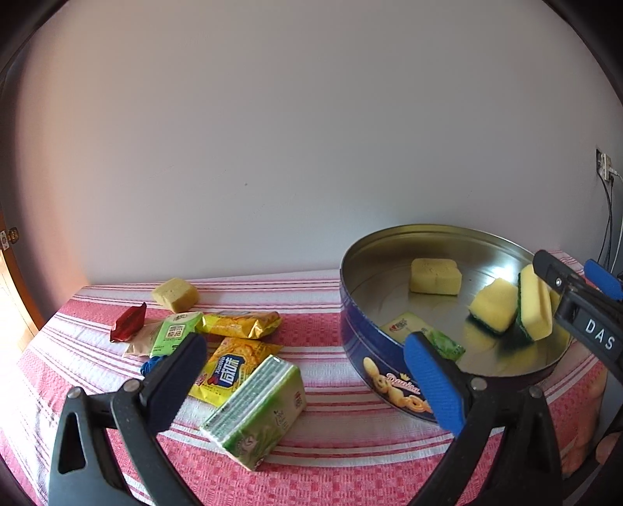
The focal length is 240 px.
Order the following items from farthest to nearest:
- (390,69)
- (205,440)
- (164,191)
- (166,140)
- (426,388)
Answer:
(164,191)
(166,140)
(390,69)
(205,440)
(426,388)

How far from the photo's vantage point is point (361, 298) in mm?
265

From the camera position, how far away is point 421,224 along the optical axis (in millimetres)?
298

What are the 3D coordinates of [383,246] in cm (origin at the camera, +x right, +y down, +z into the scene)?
(10.1, -2.4, 29.4)

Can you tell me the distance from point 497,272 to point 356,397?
0.26 metres

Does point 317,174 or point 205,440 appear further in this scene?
point 317,174

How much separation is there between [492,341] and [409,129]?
0.906ft

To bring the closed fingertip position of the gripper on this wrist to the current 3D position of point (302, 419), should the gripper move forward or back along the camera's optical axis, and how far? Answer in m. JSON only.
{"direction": "forward", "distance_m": 0.020}

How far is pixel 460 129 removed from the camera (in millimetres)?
246

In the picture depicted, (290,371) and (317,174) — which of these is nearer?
(290,371)

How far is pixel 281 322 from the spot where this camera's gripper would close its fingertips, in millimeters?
129

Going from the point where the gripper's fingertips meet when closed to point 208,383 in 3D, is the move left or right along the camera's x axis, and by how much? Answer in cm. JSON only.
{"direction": "left", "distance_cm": 7.6}

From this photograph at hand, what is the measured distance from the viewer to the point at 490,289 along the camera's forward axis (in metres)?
0.20

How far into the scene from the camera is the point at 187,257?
1.165ft

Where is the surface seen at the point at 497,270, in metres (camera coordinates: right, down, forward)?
(0.270, 0.008, 0.254)

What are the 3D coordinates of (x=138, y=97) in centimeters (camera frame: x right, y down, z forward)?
(-26.1, -26.3, 23.2)

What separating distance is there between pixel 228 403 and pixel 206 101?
34.1 centimetres

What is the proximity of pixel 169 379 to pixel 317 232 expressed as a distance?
0.28 m

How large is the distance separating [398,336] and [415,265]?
13.5 centimetres

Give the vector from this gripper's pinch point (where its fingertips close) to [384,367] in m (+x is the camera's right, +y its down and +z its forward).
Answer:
(0.054, 0.035, 0.014)

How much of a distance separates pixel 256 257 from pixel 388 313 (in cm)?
20.5

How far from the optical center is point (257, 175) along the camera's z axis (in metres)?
0.30

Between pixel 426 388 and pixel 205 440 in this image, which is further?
pixel 205 440

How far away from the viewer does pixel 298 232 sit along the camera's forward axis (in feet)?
1.09

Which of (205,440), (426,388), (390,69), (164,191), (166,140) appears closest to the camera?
(426,388)

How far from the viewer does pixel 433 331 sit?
173mm

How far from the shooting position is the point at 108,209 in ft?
1.04
